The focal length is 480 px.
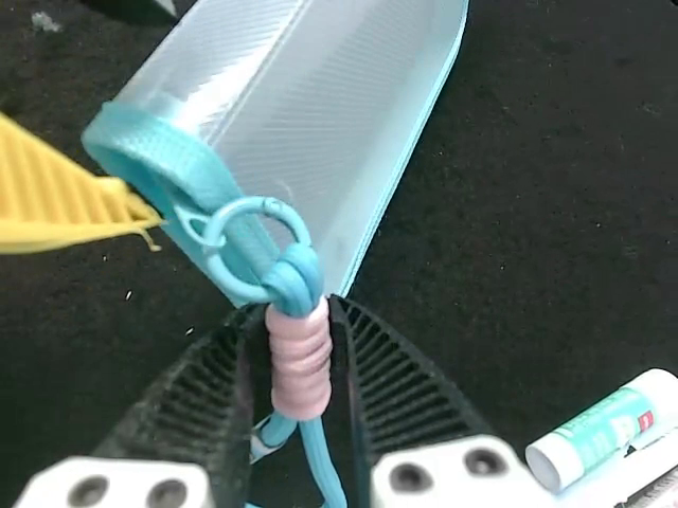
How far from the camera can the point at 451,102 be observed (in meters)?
0.28

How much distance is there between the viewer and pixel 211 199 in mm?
110

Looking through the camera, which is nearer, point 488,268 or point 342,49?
point 342,49

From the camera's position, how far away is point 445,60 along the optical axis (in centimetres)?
26.5

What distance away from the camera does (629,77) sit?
0.32 meters

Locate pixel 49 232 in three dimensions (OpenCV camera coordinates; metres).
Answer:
(-0.048, -0.003, 0.081)

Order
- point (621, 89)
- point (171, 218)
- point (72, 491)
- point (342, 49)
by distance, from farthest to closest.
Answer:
point (621, 89) → point (342, 49) → point (171, 218) → point (72, 491)

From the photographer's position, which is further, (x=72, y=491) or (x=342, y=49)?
(x=342, y=49)

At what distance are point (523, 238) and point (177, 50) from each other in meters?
0.20

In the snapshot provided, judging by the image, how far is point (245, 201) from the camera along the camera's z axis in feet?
0.37

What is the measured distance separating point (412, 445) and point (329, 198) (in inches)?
4.62

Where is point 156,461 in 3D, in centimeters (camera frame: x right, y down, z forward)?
(-2.8, 3.3, 7.6)

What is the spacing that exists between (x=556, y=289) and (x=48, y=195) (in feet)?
0.78

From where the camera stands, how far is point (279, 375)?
4.89 inches

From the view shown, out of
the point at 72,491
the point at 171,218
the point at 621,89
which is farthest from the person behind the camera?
the point at 621,89

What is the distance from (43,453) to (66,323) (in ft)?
0.15

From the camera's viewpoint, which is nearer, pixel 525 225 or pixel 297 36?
pixel 297 36

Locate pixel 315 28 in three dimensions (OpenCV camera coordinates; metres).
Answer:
(-0.005, -0.065, 0.140)

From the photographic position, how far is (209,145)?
0.11 meters

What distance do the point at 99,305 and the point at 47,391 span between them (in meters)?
0.04

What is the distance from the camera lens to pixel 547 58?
307 millimetres

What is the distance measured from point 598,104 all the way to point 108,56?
11.18 inches

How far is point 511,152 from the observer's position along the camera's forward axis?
27.3 cm
